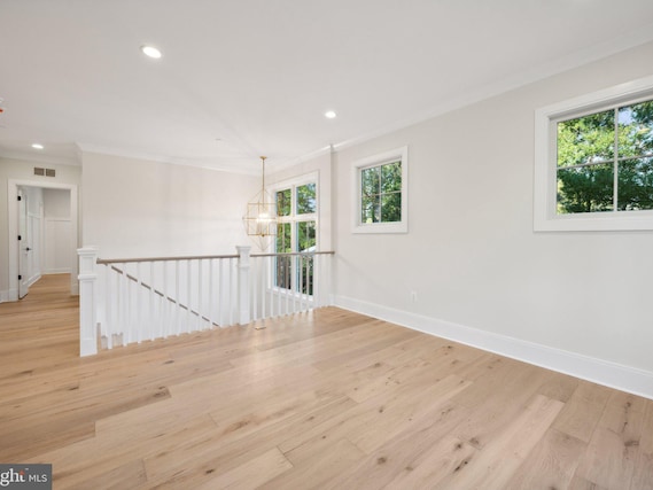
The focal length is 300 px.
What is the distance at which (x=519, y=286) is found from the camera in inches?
104

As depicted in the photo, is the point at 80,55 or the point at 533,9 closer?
the point at 533,9

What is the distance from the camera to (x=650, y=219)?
1.99m

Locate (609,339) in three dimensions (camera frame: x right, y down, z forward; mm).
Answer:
(2135, 709, 2156)

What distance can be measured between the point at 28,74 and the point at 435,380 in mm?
4380

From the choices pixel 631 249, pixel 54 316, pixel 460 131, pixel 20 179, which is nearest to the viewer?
pixel 631 249

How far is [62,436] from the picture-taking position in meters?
1.69

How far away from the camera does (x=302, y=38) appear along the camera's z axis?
2.22 m

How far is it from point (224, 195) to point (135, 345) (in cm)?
366

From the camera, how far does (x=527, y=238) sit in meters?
2.59

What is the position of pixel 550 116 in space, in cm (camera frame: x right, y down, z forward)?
(191, -109, 246)

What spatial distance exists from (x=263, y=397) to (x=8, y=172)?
254 inches

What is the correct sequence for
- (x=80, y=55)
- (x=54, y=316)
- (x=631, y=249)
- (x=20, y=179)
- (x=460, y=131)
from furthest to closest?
1. (x=20, y=179)
2. (x=54, y=316)
3. (x=460, y=131)
4. (x=80, y=55)
5. (x=631, y=249)

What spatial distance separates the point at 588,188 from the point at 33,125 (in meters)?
6.29

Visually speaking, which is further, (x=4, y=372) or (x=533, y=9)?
(x=4, y=372)

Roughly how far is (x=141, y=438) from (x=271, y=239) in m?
4.74

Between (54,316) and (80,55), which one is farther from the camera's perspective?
(54,316)

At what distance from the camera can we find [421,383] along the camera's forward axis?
2.23 metres

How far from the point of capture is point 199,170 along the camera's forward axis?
5.82 metres

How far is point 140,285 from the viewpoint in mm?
3128

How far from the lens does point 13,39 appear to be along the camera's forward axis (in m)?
2.33

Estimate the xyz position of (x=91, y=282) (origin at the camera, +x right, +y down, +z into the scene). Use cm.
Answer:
(-213, 35, 283)

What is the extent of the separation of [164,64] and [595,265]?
12.6 ft
